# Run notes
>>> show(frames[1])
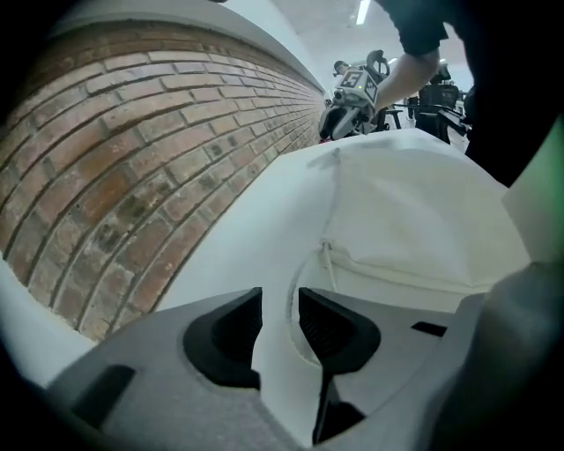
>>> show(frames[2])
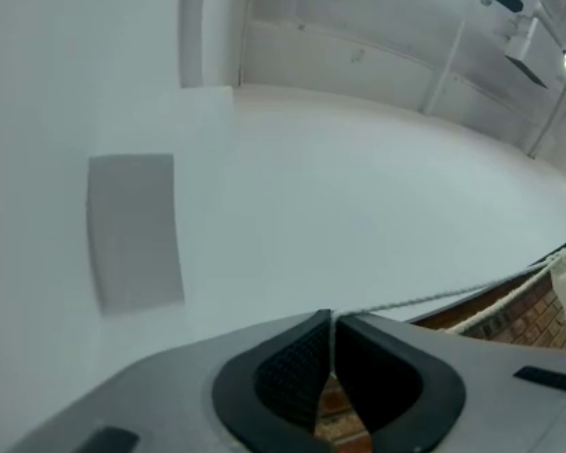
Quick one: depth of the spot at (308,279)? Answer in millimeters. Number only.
406

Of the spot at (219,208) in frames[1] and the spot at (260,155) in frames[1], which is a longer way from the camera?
spot at (260,155) in frames[1]

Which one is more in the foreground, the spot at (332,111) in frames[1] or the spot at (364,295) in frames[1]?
spot at (364,295) in frames[1]

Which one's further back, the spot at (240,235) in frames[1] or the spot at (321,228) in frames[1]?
spot at (240,235) in frames[1]

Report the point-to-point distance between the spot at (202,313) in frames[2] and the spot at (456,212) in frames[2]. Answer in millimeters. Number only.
818

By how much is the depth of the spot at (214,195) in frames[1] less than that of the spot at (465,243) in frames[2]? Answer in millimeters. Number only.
159

